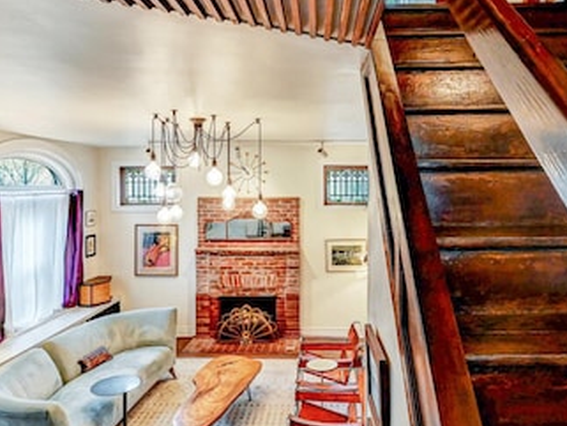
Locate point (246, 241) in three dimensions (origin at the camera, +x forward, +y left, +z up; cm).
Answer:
(755, 54, -40)

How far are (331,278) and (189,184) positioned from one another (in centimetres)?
257

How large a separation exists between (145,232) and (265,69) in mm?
5576

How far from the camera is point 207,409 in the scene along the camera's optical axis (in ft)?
15.4

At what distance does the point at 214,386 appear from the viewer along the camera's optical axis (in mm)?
5187

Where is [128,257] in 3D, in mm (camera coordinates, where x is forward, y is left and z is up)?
(7772, 2355, -645)

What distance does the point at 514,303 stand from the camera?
1345 millimetres

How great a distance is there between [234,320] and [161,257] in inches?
57.9

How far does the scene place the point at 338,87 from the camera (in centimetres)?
307

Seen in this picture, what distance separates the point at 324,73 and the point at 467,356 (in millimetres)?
1920

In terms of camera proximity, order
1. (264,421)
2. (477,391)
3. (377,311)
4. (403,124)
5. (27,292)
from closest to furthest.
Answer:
(477,391)
(403,124)
(377,311)
(264,421)
(27,292)

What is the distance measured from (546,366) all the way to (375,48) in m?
1.33

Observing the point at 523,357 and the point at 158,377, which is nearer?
the point at 523,357

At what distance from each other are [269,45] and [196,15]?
44 cm

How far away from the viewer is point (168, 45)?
2.20m

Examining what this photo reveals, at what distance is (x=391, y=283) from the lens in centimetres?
151

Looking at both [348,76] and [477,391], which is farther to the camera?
[348,76]

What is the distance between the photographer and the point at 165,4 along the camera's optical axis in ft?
5.80

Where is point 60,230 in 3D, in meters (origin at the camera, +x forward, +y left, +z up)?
(6.94, 3.01, -0.21)

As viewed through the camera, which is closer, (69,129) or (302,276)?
(69,129)

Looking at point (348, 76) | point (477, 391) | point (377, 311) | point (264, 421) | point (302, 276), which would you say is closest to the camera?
point (477, 391)

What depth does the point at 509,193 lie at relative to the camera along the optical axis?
1.64 meters

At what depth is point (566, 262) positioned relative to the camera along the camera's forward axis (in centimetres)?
139
